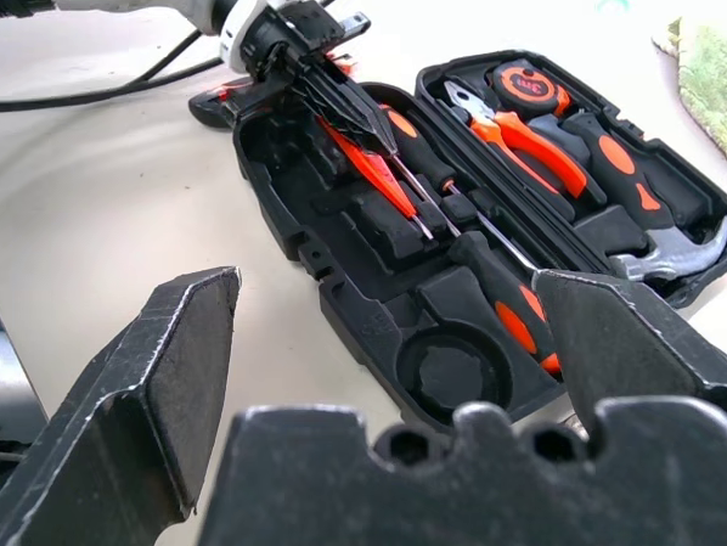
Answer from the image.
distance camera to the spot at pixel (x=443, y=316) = 22 cm
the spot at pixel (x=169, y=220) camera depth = 28 cm
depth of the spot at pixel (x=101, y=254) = 26 cm
